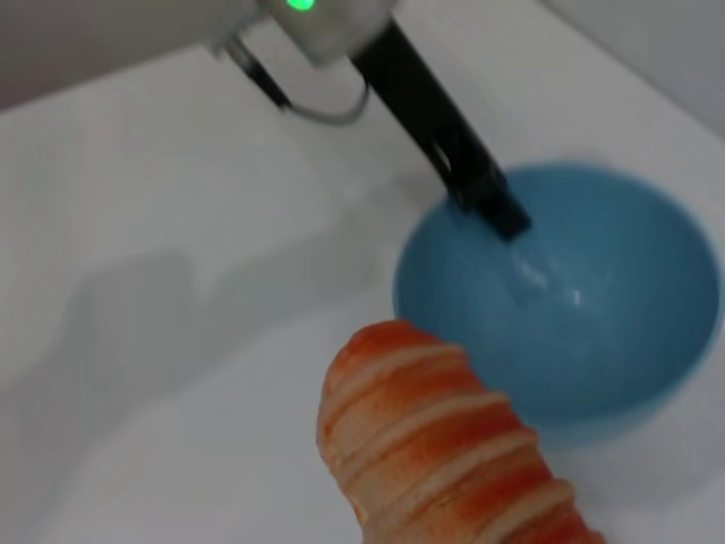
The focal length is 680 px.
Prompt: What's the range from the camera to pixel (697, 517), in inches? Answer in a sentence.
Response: Pixel (697, 517) has a depth from the camera of 13.3 inches.

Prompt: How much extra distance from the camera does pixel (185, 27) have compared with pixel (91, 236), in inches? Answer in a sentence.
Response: Along the depth axis, pixel (185, 27) lies beyond pixel (91, 236) by 9.8 inches.

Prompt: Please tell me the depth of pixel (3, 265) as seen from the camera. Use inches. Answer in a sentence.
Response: Pixel (3, 265) is at a depth of 19.4 inches.

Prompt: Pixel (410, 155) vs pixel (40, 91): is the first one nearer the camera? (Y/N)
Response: Y.

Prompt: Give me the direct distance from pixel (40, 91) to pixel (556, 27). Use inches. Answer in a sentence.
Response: The distance of pixel (40, 91) from pixel (556, 27) is about 23.8 inches.

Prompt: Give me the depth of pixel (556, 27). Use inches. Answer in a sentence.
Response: Along the camera's viewing axis, pixel (556, 27) is 24.2 inches out.

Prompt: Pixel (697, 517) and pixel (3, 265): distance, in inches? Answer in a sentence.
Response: Taking depth into account, pixel (697, 517) and pixel (3, 265) are 18.3 inches apart.

